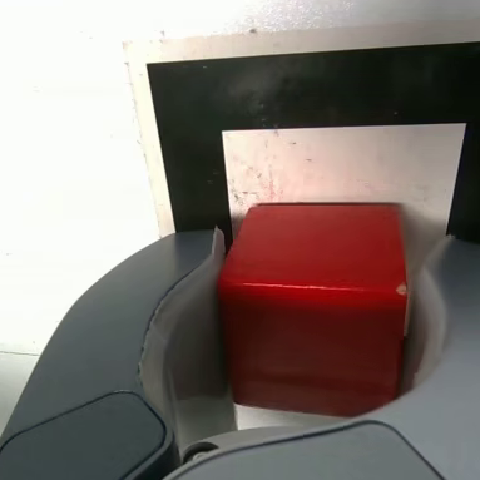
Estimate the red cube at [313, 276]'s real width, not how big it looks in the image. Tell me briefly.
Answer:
Best guess: 4.0 centimeters.
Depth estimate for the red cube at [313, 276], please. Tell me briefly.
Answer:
It's about 10.7 centimeters away.
